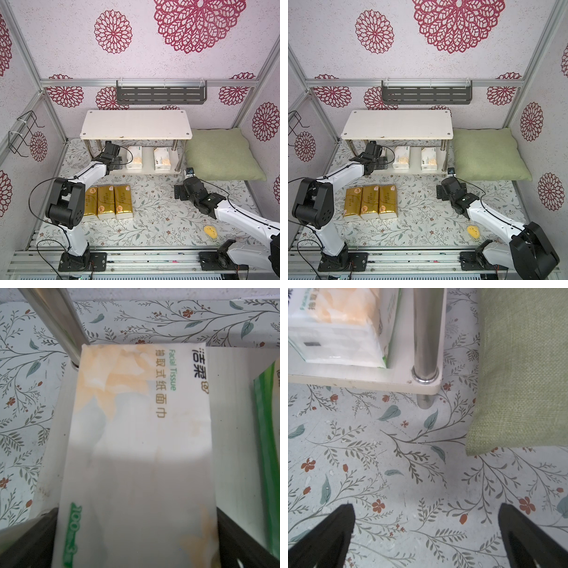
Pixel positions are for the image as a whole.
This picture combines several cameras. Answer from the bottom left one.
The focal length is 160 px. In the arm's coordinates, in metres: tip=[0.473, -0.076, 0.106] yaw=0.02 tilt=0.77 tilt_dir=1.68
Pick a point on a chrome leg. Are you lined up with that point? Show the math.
Chrome leg: pixel (52, 319)
Going straight down, the gripper lands at: (146, 497)
Gap right in the picture ≈ -0.064 m
Gap up in the picture ≈ 0.128 m
Picture right, in the arm's axes = (cos(yaw), sin(yaw)) = (cos(0.02), sin(0.02)) = (1.000, 0.020)
Picture up, in the arm's axes = (-sin(yaw), cos(yaw)) = (-0.020, 1.000)
Move = gap right × picture right + gap up × picture up = -0.064 × (1.000, 0.020) + 0.128 × (-0.020, 1.000) = (-0.067, 0.127) m
New position = tip + move = (0.473, -0.076) + (-0.067, 0.127) = (0.406, 0.051) m
Length of the move = √((-0.067)² + 0.127²) = 0.144 m
Lined up (within 0.02 m)? 0.144 ≥ 0.02, so no
